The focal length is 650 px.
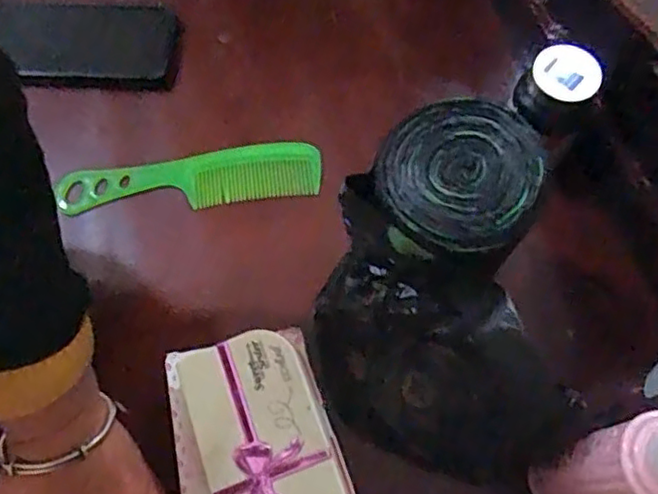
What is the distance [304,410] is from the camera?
0.38 metres

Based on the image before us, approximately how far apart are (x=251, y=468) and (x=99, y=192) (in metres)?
0.26

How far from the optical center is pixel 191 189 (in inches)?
20.46

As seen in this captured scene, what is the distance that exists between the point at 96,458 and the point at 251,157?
0.818 feet

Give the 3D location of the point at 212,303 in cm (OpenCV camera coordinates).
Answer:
(-9.0, 4.4, 50.1)

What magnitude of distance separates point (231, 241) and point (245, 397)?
0.530 ft

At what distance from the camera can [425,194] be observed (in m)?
0.36

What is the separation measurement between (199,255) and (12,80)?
0.743 feet

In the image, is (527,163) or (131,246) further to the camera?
(131,246)

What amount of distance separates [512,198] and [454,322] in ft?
0.27

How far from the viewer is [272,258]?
0.51 meters

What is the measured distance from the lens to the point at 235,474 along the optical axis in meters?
0.37

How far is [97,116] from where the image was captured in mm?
568

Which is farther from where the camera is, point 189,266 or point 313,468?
point 189,266

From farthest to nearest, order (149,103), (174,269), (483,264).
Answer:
(149,103)
(174,269)
(483,264)

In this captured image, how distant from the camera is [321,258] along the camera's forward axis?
20.12 inches

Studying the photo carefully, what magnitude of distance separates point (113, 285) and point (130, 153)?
0.14 m

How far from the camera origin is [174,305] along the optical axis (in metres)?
0.50

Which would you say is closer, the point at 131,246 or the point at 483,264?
the point at 483,264

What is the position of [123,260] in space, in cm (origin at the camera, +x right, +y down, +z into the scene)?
(-16.0, 1.0, 50.3)

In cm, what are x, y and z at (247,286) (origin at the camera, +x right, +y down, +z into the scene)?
(-6.4, 3.1, 50.6)

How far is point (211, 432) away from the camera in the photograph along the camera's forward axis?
0.38m

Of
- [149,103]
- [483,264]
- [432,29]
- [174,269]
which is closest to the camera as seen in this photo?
[483,264]
